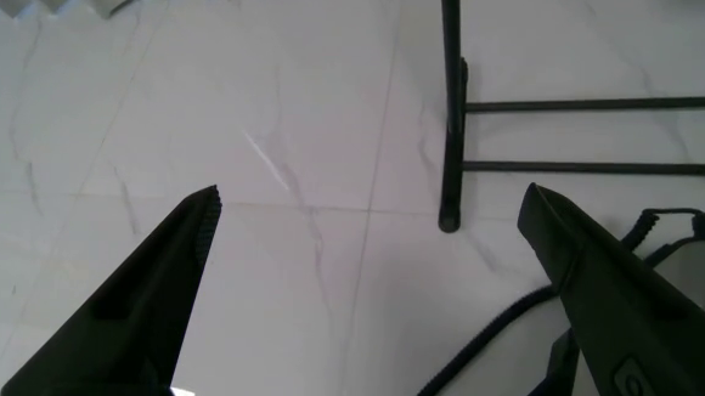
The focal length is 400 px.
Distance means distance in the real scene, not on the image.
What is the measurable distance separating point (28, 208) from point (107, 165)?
238mm

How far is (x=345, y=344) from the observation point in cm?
70.0

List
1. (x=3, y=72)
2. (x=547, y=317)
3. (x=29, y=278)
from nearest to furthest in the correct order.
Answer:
(x=547, y=317)
(x=29, y=278)
(x=3, y=72)

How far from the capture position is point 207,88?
1.050 meters

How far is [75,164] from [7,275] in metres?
0.313

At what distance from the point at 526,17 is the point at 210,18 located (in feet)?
2.855

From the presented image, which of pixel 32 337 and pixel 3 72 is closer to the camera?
pixel 32 337

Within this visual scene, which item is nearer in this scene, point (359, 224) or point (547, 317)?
point (547, 317)

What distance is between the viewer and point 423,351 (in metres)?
0.668

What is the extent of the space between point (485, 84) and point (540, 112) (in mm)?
131

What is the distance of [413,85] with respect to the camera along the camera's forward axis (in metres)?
0.910

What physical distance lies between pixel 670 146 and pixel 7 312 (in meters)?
1.418

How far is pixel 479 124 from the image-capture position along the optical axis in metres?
0.826

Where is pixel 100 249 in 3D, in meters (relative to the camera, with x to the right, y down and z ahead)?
(-0.588, 0.121, 0.890)

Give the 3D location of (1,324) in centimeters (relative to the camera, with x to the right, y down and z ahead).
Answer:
(-80.1, 29.0, 85.6)

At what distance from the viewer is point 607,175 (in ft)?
2.373

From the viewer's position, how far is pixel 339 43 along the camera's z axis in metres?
1.018

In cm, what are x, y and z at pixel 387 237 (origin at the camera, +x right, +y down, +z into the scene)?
(6.7, 7.7, 76.8)

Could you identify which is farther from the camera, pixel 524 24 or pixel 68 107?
pixel 68 107

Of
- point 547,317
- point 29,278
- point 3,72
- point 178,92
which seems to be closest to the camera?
point 547,317

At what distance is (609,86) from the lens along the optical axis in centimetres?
80.0

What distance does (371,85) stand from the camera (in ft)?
3.065

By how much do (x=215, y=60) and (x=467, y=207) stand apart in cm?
79.4
